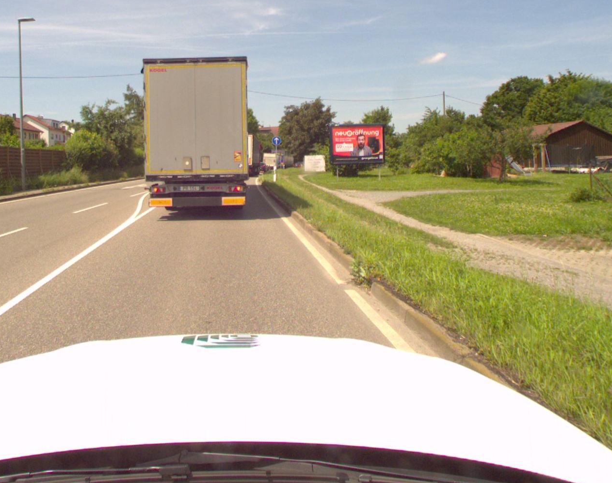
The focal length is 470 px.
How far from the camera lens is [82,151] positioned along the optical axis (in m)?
26.9

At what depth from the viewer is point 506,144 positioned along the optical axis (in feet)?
104

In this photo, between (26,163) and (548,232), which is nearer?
(548,232)

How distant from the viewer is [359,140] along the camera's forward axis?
33959 millimetres

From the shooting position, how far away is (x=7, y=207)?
1397 cm

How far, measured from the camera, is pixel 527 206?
16.9 metres

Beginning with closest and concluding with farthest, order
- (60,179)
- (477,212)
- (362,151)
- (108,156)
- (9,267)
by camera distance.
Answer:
(9,267) < (477,212) < (60,179) < (108,156) < (362,151)

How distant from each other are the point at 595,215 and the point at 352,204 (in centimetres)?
708

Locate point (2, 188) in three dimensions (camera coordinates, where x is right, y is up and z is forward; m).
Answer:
(-12.93, 2.04, 17.93)

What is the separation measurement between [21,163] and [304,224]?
1642 cm

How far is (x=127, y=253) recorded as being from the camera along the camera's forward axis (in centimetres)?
748

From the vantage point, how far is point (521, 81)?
72.0 m

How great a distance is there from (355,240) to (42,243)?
5559 millimetres

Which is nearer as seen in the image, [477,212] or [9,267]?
[9,267]

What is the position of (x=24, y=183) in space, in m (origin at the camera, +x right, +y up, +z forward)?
(-13.15, 2.46, 19.82)

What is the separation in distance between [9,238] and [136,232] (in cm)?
249

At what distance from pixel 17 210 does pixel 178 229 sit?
6.93 metres

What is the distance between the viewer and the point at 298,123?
56.0 meters

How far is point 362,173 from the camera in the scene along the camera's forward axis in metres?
38.8

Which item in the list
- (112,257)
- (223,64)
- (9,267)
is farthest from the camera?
(223,64)

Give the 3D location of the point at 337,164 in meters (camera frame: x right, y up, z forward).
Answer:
(1.95, 5.43, 34.01)

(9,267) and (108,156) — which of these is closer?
(9,267)

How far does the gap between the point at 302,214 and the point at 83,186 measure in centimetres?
1667
